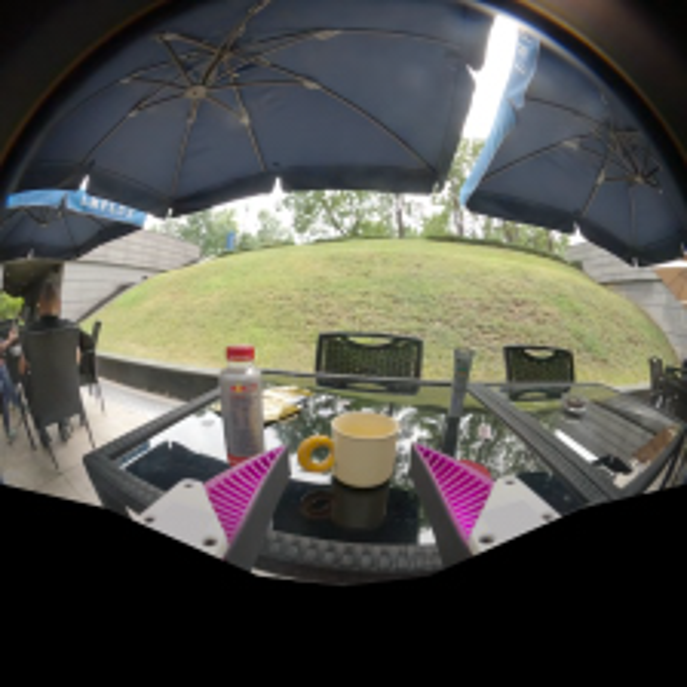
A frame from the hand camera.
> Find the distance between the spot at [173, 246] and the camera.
190.2 inches
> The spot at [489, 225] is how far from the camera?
167.8 inches
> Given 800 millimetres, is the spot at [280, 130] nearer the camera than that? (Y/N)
N
